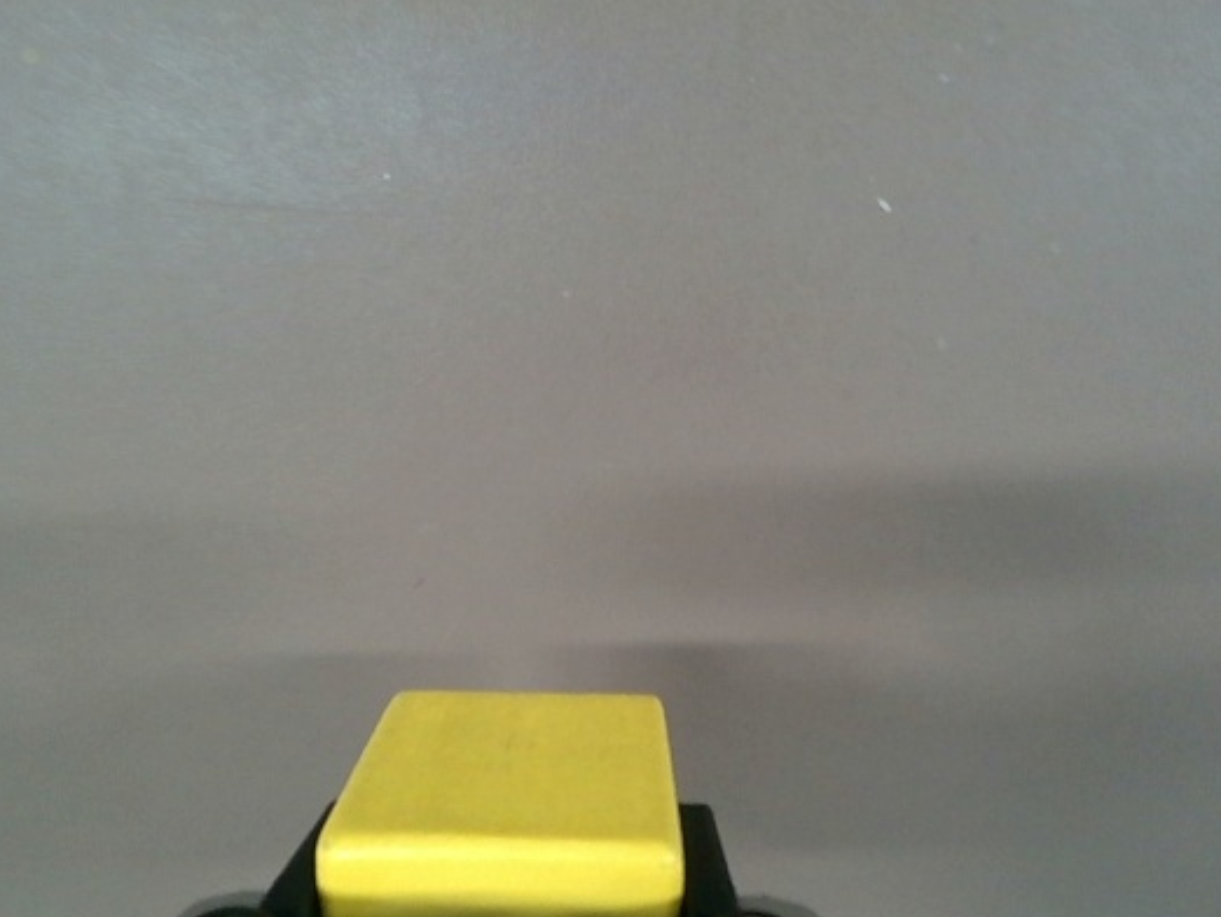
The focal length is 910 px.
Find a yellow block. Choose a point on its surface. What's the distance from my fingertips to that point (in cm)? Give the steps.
Where the fingertips would meet: at (523, 854), depth ≈ 16.4 cm
Yellow block: at (501, 838), depth ≈ 12.0 cm
Ahead = object depth − fingertip depth = 12.0 − 16.4 = -4.4 cm
Right of the fingertips ≈ 0.0 cm
Down from the fingertips ≈ -1.8 cm
Straight-line distance = √(ahead² + right² + down²) = √((-4.4)² + 0.0² + (-1.8)²) = 4.8 cm
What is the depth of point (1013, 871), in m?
0.254
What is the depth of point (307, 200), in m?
0.223
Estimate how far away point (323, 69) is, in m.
0.216
